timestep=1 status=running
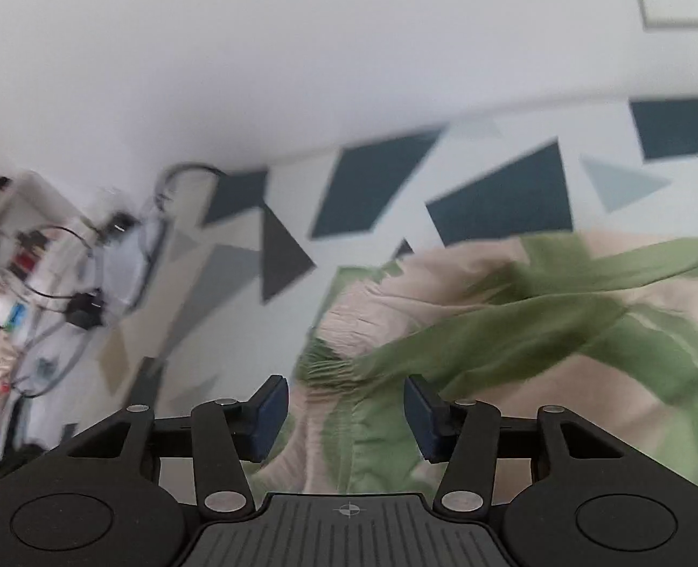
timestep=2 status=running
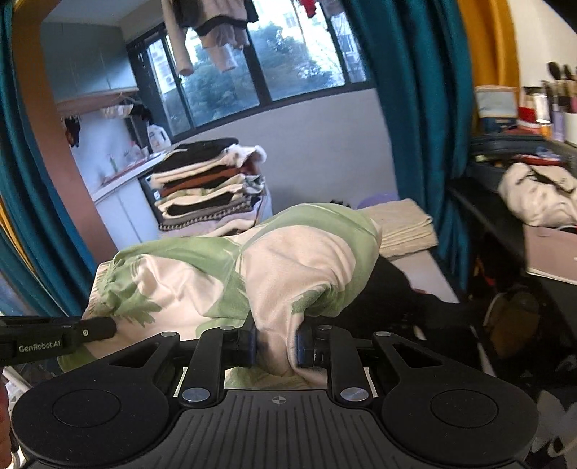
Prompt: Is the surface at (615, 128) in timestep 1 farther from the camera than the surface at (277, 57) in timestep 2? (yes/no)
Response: No

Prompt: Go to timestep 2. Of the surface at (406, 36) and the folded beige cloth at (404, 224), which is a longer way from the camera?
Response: The folded beige cloth at (404, 224)

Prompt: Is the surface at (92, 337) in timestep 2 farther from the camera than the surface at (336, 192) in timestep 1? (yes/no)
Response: No

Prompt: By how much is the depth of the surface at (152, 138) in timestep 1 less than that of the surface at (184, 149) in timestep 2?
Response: 0.66 meters

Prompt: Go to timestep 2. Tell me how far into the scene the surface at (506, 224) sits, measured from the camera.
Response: 0.43 meters

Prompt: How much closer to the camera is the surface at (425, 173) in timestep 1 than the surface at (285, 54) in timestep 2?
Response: 1.55 meters

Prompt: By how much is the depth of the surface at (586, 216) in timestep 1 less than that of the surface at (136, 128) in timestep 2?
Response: 2.15 meters

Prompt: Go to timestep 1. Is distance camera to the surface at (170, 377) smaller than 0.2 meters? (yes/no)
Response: No

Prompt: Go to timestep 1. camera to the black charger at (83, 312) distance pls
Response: 0.48 meters

